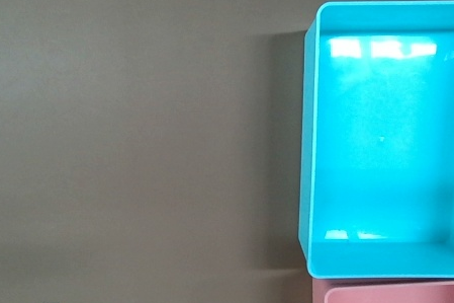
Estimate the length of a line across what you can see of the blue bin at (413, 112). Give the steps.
Actual size ≈ 32.0 cm
Edges: (413, 2), (413, 277)
Size in pixels = 277 − 2 = 275 px
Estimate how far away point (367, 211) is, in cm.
56.4
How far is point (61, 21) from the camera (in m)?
0.520
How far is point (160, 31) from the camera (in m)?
0.520
